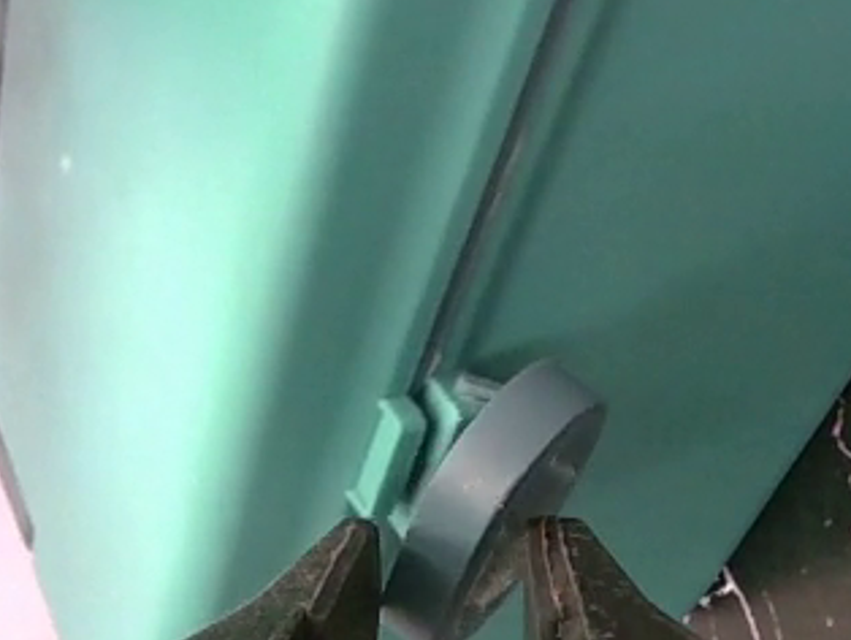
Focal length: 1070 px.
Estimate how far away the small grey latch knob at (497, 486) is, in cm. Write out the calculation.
Actual size ≈ 4.3 cm
Opposite edges: (404, 637), (567, 374)
Size in the image = √((567 − 404)² + (637 − 374)²) = 309 px
Depth = focal length × actual size ÷ size in the image = 1070 × 4.3 ÷ 309 = 14.9 cm
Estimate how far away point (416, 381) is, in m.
0.16
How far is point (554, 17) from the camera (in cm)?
11.9
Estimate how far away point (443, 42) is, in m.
0.12
